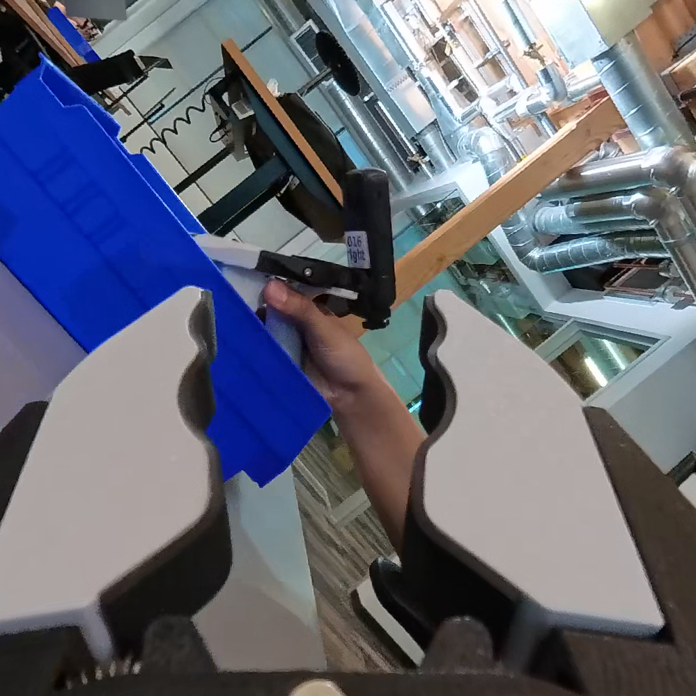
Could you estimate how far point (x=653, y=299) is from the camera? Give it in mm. 3852
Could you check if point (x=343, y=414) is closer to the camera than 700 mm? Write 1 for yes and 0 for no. 1
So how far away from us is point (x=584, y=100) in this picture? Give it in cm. 343.7
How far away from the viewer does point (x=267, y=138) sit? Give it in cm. 187.4
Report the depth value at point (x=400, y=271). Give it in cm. 308.8
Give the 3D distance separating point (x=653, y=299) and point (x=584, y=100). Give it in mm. 1392
